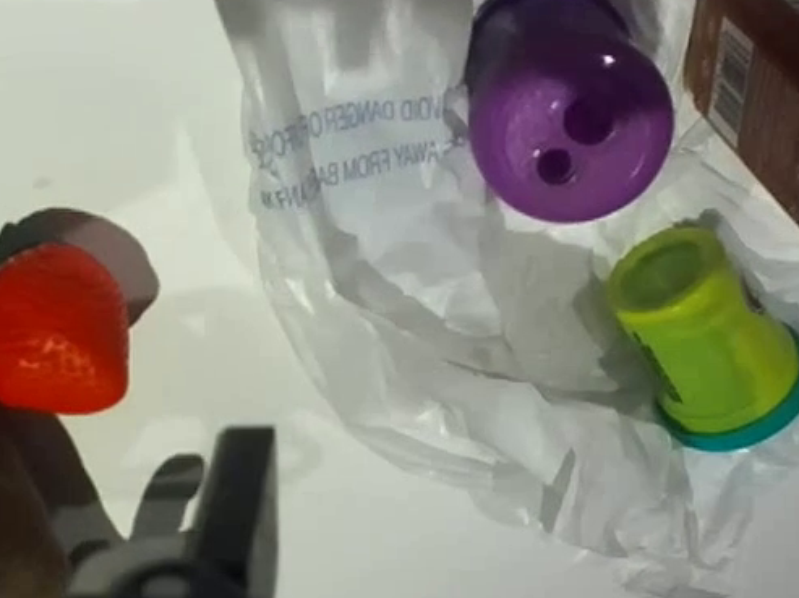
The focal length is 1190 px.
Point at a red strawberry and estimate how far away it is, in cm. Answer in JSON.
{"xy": [46, 333], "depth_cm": 29.9}
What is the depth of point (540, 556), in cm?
46.4
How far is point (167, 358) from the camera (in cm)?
36.2
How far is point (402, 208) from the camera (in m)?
0.28
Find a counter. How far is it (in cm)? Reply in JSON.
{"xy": [435, 576], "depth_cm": 45.7}
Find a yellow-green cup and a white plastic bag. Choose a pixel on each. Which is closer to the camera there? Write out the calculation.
Yellow-green cup: at (710, 342), depth ≈ 34.4 cm
White plastic bag: at (467, 365), depth ≈ 30.0 cm
Comparison: 30.0 < 34.4
Closer: white plastic bag
